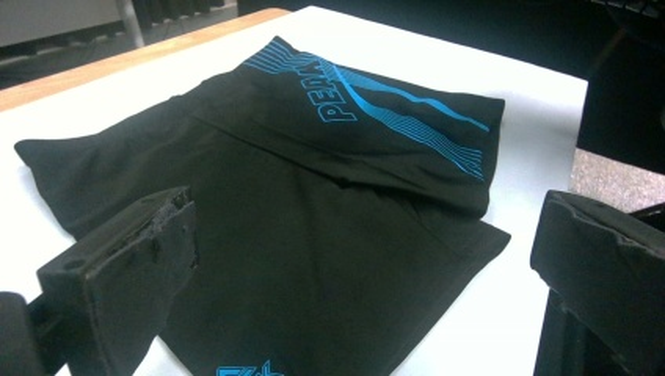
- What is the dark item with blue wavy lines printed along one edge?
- It is a piece of dark fabric that appears to be a garment.
- At what distance from the camera does the surface at [620, 121] appear (millimeters)? Return JSON.
- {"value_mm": 1087}
- Of the spot at [314, 204] and the surface at [176, 72], which has the smaller depth? Return JSON.
- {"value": "spot at [314, 204]"}
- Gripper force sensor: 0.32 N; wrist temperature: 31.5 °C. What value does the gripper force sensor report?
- 0.32 N
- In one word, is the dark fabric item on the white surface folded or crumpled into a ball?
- Folded
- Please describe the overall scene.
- A dark piece of fabric with blue lettering and wavy line graphics lies on a white surface. Two dark gripper fingers extend into the view from the left and right sides. The background is mostly dark, with a strip of wood-toned surface at the upper left and a patch of greyish floor at the right.
